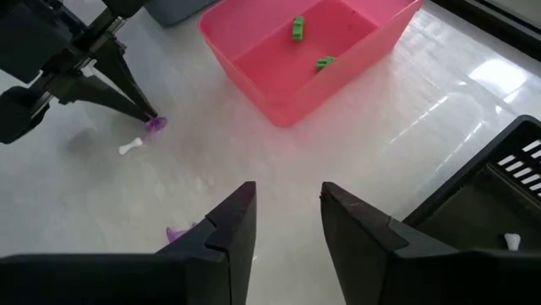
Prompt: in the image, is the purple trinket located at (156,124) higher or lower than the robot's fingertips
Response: higher

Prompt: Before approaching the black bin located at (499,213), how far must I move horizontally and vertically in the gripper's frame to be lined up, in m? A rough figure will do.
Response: right 0.17 meters, down 0.07 meters

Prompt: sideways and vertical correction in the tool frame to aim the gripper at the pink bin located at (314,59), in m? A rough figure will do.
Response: right 0.04 meters, up 0.04 meters

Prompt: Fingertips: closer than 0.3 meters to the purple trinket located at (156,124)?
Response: yes

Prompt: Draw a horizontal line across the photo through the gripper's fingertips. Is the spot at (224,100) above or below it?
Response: above

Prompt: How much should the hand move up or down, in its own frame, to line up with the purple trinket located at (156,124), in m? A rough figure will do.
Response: down 0.02 meters

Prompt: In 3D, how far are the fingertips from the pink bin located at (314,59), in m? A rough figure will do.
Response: 0.23 meters

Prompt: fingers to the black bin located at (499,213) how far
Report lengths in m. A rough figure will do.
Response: 0.21 meters

